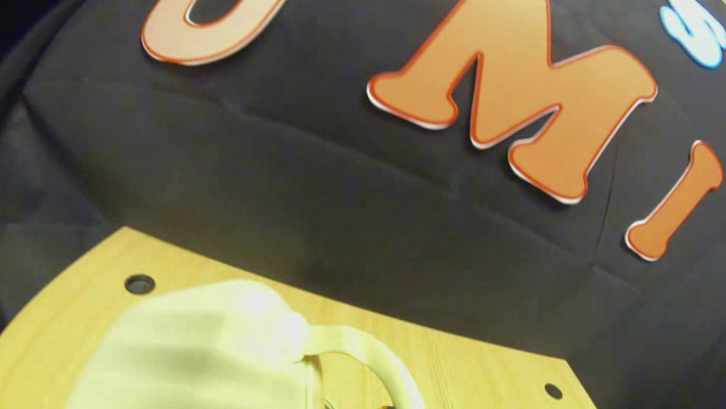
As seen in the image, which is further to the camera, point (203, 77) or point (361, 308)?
point (361, 308)

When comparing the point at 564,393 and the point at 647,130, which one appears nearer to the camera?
the point at 647,130

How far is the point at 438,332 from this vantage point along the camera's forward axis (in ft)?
2.019

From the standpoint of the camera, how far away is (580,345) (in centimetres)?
56.2

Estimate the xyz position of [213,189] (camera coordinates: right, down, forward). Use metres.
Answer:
(-0.242, -0.038, 0.493)

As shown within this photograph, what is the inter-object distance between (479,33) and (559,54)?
12.1 cm

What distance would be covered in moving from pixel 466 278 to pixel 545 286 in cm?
17.7

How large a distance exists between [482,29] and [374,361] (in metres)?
0.446

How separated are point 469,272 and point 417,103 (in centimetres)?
33.9

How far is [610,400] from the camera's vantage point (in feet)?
1.557

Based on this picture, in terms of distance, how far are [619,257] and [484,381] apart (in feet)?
1.331

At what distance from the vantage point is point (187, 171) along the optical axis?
480 mm

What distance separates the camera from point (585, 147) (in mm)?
418

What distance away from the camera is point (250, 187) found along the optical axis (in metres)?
0.488

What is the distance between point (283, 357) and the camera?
158mm

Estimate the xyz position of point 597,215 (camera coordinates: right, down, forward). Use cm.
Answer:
(40.9, 0.0, 47.3)

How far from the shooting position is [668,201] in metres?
0.432

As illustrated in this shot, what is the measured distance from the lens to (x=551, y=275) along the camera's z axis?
0.543 meters

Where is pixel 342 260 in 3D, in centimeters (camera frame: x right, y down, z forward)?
(-3.6, 10.5, 54.3)

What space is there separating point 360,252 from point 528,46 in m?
0.445
